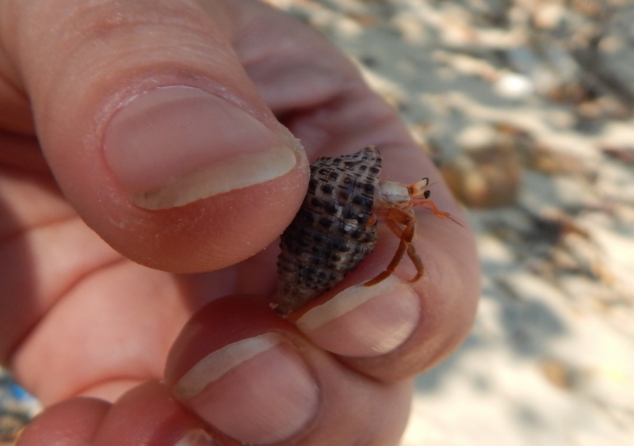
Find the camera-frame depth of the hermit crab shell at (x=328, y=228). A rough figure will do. 2 in or so.
